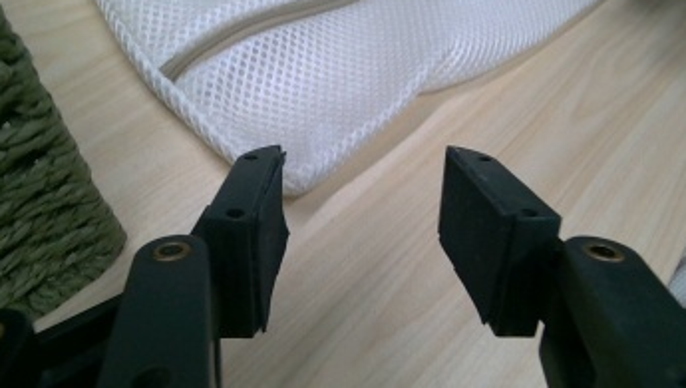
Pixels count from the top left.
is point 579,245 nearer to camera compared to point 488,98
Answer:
yes
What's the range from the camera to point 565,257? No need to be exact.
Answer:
~72 millimetres
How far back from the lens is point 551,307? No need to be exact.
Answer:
~75 millimetres
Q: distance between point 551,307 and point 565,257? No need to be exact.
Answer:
~10 millimetres
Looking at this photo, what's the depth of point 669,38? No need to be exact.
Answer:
~252 millimetres
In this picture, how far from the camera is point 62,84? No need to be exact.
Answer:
~164 millimetres
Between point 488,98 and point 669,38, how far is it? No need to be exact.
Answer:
~142 millimetres
